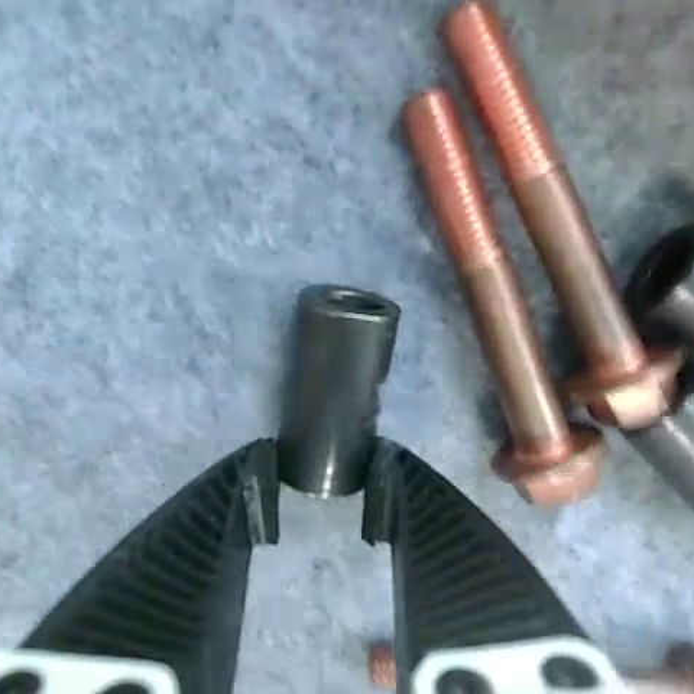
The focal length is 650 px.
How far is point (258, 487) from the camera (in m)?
0.110
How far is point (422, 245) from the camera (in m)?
0.118
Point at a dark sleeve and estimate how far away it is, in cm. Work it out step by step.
Location: (337, 369)
Edge pixels: (316, 494), (352, 288)
Size in pixels = √((352 - 316)² + (494 - 288)²) = 209 px
True size ≈ 3.7 cm
Distance from the camera = focal length × true size / size in pixels = 650 × 3.7 / 209 = 11.5 cm
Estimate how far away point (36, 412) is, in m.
0.128
